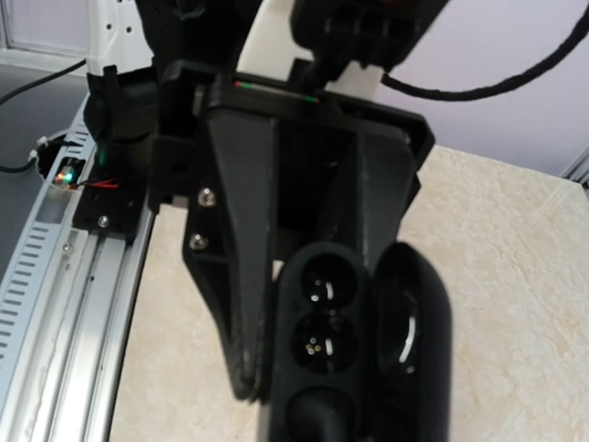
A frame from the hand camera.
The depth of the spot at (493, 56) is 65.7cm.
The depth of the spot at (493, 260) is 59.9cm.
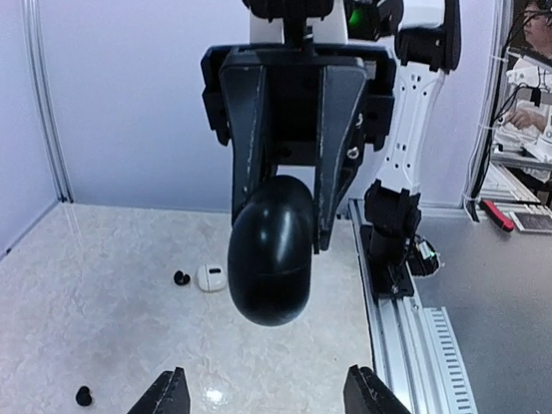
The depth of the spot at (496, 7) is 54.5cm.
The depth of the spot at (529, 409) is 32.4cm.
